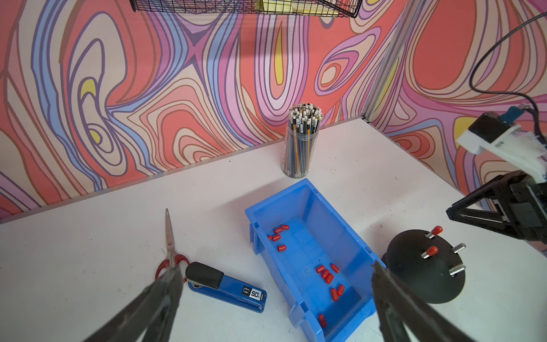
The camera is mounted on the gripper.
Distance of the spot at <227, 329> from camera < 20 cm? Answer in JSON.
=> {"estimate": false}
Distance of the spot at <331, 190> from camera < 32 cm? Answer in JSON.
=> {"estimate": false}
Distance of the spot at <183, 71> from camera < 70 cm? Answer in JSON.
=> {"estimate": true}
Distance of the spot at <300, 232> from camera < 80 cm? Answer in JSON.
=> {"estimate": true}
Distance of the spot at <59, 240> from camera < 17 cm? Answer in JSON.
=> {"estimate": false}
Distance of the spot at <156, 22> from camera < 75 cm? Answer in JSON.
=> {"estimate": true}
